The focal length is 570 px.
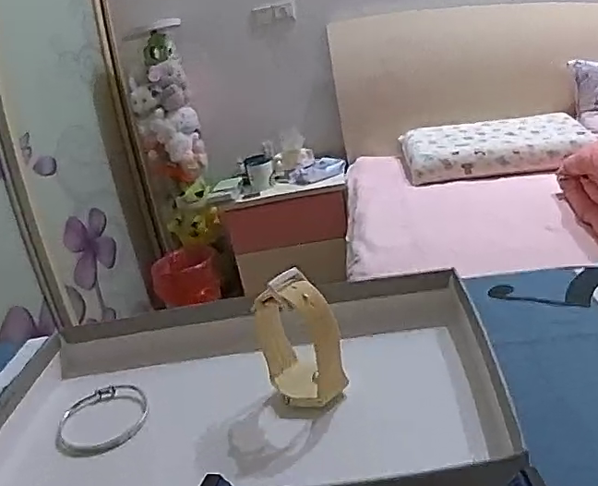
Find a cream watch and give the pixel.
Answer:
[300,354]

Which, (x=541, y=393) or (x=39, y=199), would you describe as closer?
(x=541, y=393)

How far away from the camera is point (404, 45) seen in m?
2.08

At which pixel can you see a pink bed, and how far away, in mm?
[510,200], 1521 mm

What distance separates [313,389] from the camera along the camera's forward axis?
32.9cm

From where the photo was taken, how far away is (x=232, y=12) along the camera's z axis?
216.0 cm

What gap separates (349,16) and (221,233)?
980 mm

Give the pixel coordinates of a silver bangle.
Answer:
[102, 419]

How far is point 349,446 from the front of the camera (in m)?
0.29

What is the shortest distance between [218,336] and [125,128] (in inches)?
80.94

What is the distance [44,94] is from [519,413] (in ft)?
6.05

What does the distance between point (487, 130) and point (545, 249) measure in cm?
84.1

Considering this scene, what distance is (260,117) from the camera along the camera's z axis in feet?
7.50

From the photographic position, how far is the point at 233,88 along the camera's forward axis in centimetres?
225.8

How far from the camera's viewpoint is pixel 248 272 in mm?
2140

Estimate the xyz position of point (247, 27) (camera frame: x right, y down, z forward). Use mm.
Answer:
(-220, -869, 2175)

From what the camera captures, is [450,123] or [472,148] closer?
[472,148]

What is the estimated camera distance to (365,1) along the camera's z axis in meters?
2.10

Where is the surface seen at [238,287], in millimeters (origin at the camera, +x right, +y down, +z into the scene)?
(-240, 174, 2257)

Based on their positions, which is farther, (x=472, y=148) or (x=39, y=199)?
(x=472, y=148)
